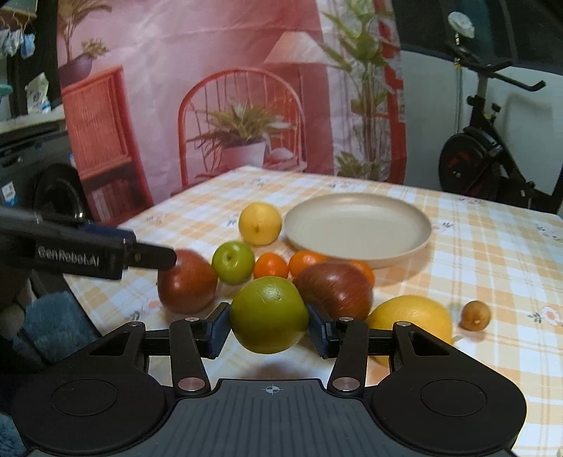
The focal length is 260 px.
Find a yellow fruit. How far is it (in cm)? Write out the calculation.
Position in the image: (260, 219)
Edge pixels: (238, 221), (281, 226)
Apparent span = √((281 − 238)² + (226 − 221)²) = 43 px
Actual span ≈ 5.4 cm
Depth = focal length × actual span / apparent span = 260 × 5.4 / 43 = 32.7 cm
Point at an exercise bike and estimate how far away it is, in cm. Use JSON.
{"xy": [478, 165], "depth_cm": 95.0}
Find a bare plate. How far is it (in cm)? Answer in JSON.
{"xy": [380, 230], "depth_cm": 33.1}
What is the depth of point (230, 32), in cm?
58.7
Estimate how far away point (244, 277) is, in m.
0.260
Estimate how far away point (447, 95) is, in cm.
114.0
